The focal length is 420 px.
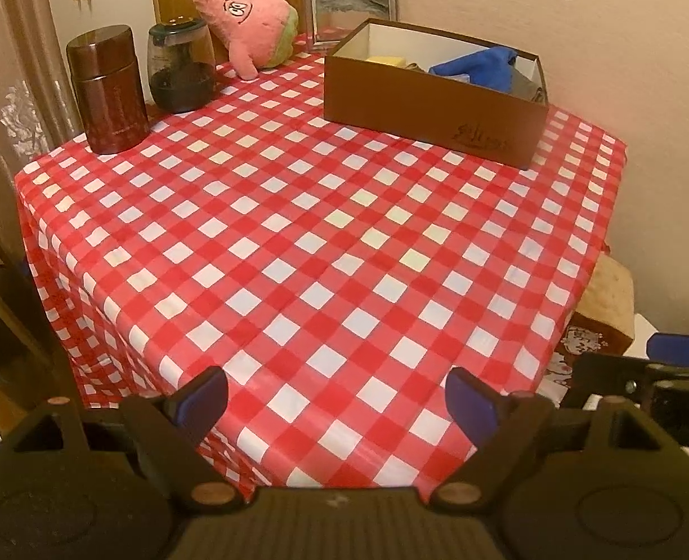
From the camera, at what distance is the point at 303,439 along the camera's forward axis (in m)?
0.327

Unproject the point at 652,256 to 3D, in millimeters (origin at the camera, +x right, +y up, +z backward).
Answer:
(725, 52, -792)

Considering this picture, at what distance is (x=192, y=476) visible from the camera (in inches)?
2.56

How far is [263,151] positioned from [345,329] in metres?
0.326

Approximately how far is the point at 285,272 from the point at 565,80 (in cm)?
71.1

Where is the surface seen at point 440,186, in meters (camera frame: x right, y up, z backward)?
(0.131, 0.127, -0.553)

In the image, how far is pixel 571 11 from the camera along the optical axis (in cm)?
60.5

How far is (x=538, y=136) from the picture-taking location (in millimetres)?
538

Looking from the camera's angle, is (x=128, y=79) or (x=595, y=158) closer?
(x=128, y=79)

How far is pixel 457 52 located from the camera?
2.279 ft

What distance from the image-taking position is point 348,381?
0.366 metres

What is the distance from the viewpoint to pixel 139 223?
1.574ft

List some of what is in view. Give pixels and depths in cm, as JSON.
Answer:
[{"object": "pink star-shaped plush toy", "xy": [249, 21], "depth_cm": 66.9}, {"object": "blue cloth", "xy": [480, 62], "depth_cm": 65.1}, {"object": "brown box", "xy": [426, 105], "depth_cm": 56.9}]

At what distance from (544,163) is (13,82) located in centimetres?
156.6

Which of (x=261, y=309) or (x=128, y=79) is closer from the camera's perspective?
(x=261, y=309)

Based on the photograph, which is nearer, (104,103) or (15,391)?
(104,103)

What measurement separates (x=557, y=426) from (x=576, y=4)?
2.809ft

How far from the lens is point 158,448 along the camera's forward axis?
2.85 inches
